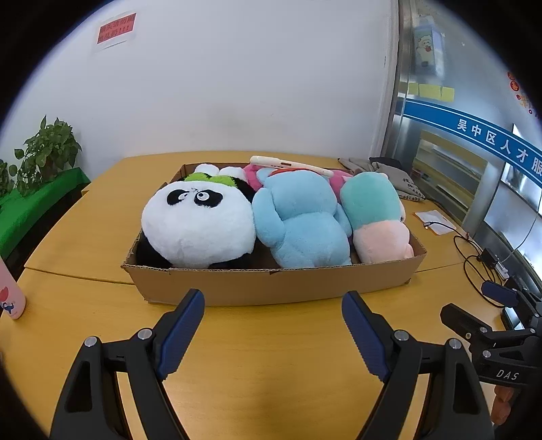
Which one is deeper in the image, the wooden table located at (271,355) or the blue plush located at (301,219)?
blue plush
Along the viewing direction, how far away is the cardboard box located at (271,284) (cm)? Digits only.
23.1
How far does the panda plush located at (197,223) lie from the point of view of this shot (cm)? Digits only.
21.5
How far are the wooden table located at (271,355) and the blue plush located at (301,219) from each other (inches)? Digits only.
7.0
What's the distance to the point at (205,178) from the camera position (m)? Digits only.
0.288
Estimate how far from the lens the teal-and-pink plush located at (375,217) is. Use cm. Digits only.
29.0
